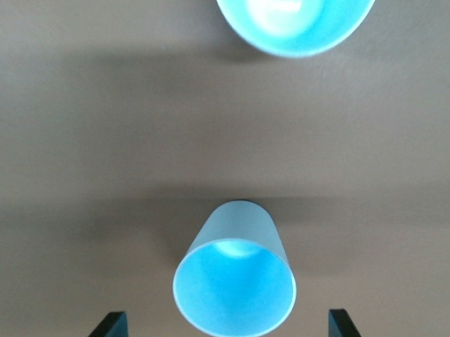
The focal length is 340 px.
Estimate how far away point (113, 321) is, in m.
0.14
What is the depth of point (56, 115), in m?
0.26
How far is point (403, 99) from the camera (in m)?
0.25
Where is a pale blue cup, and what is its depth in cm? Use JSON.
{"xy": [291, 17], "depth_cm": 22.9}
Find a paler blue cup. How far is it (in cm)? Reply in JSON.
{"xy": [235, 286], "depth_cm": 27.5}
